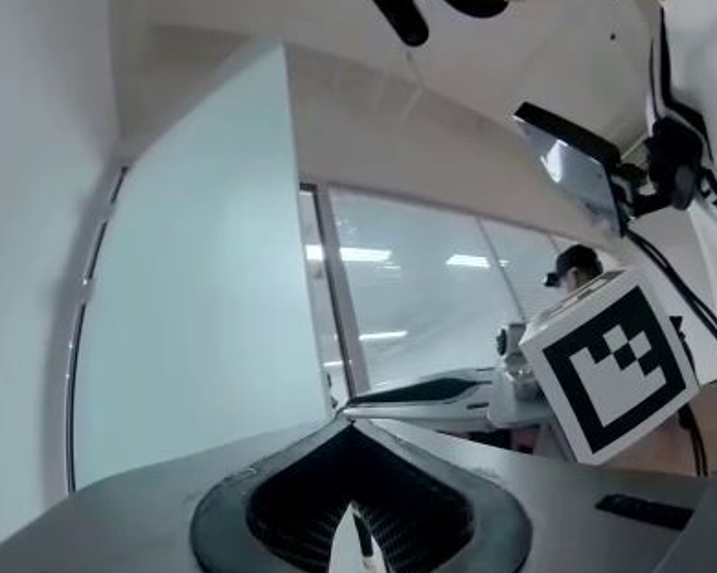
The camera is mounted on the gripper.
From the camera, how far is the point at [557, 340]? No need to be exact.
10 centimetres
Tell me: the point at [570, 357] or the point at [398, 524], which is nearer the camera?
The point at [398, 524]
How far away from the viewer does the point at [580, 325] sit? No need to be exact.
10 centimetres
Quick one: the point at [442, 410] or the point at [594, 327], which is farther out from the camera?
The point at [442, 410]
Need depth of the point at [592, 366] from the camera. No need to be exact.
9 centimetres
